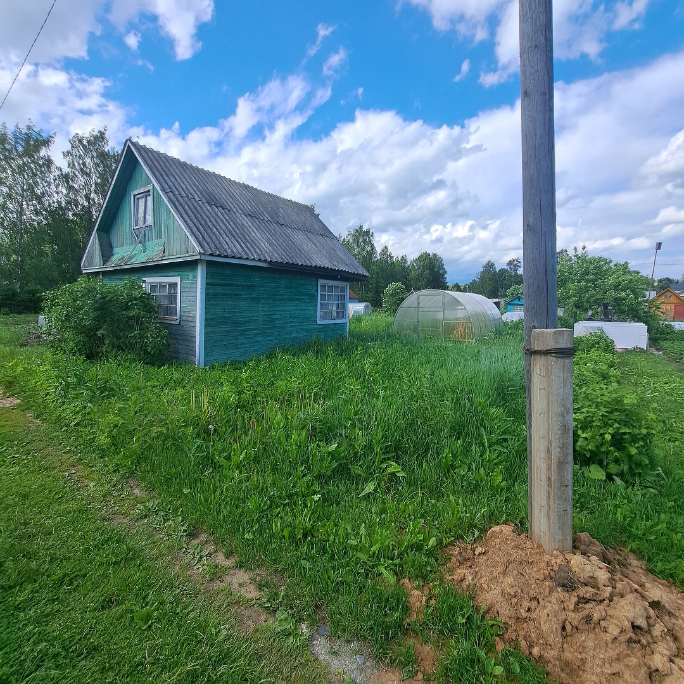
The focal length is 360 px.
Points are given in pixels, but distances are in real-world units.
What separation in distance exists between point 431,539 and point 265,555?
1.29m

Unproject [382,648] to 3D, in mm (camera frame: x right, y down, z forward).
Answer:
(236, 1772, 2092)

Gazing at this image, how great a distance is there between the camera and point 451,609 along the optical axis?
222cm

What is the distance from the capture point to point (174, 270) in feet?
30.7

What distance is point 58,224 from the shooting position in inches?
1045

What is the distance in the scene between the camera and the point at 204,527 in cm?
319

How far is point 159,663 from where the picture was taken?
199 centimetres

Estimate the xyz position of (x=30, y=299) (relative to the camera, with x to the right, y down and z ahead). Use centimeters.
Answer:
(-2081, -281, 2417)

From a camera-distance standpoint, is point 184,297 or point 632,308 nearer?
point 184,297

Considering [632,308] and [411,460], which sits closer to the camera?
[411,460]

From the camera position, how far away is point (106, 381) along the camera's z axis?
20.1 ft

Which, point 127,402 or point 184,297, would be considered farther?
point 184,297

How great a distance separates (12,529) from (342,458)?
2900mm

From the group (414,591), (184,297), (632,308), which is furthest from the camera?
(632,308)

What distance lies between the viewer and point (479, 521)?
9.68 ft

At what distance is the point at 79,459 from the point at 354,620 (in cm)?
387

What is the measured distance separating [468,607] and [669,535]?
1.81 m

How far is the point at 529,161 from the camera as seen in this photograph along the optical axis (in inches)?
98.3

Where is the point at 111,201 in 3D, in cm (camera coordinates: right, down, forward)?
(-719, -438, 1131)

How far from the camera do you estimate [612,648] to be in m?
1.84

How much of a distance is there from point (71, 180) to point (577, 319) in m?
37.2

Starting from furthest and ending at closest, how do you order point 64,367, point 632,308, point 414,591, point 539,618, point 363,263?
point 363,263 → point 632,308 → point 64,367 → point 414,591 → point 539,618

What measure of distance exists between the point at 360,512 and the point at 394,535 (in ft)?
1.36
